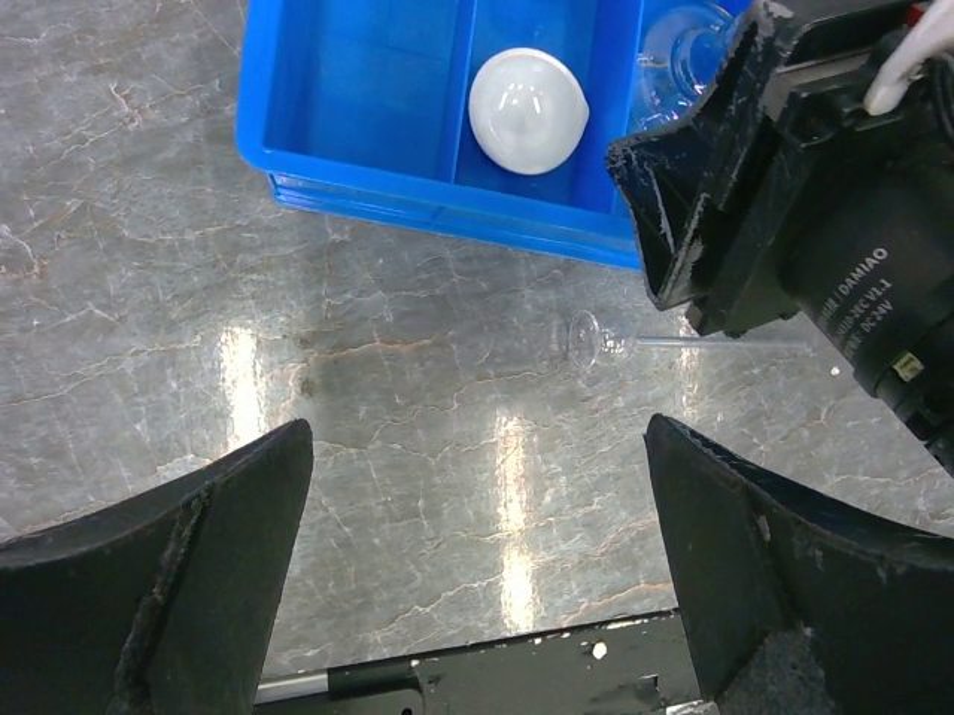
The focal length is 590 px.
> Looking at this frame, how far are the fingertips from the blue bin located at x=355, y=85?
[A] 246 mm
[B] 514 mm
A
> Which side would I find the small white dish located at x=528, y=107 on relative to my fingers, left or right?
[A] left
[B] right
B
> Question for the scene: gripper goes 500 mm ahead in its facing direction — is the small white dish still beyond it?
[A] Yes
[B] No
B
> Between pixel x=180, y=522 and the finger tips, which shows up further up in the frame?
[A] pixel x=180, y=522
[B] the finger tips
B
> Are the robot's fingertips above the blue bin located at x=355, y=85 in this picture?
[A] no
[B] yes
A
